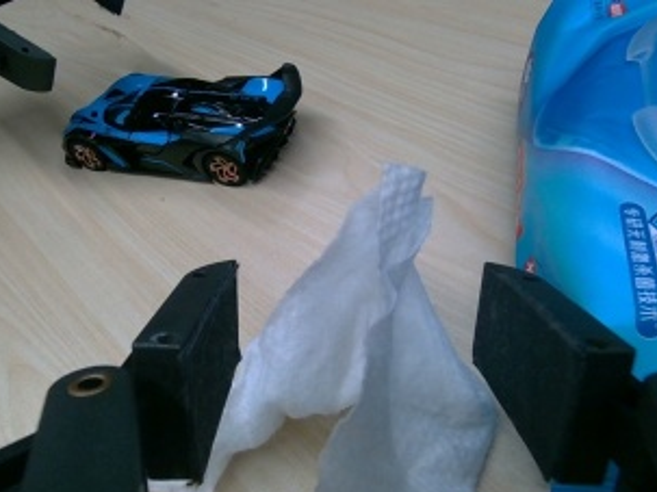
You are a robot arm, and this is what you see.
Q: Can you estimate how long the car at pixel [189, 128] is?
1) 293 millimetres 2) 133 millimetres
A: 2
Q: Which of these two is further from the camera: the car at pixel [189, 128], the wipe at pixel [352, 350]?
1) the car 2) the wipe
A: 1
